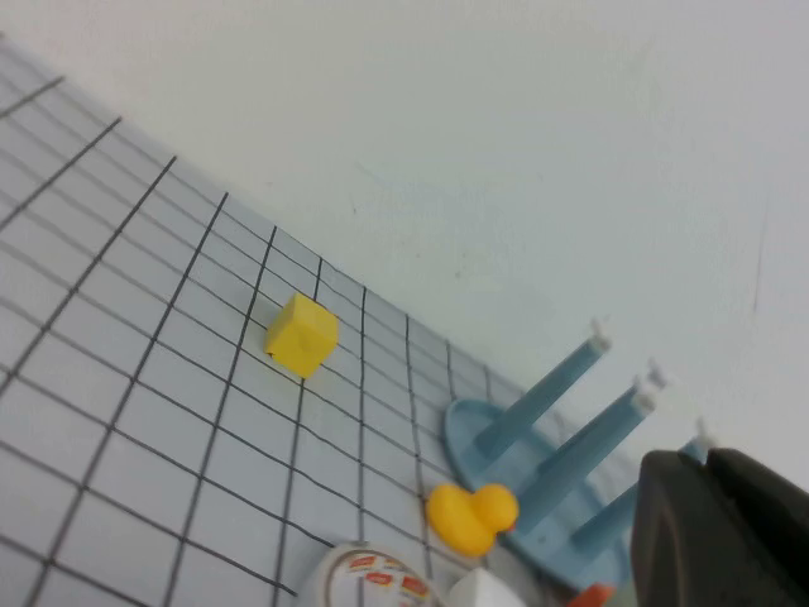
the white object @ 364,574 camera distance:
40.9 cm
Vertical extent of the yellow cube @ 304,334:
3.7 cm
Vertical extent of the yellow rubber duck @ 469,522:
4.5 cm
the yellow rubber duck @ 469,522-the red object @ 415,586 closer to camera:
the red object
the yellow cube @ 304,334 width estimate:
4.4 cm
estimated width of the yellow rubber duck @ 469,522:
4.8 cm
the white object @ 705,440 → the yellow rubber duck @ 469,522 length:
18.7 cm
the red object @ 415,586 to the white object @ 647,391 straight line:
20.8 cm
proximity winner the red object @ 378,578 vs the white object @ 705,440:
the red object
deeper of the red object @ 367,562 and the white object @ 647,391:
the white object
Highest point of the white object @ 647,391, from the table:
14.7 cm
